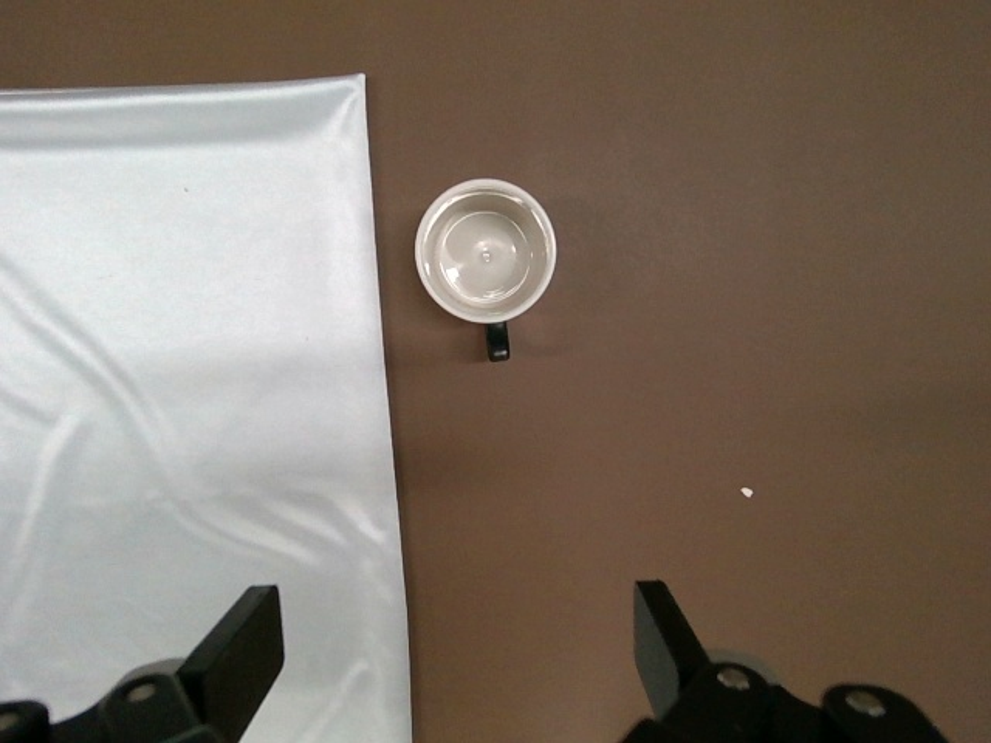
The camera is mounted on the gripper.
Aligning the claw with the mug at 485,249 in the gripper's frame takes 0.3 centimeters to the right and 12.1 centimeters up.
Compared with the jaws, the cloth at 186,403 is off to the left.
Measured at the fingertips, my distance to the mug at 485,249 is 34.6 centimeters.
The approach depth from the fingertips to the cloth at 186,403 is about 33.1 centimeters.
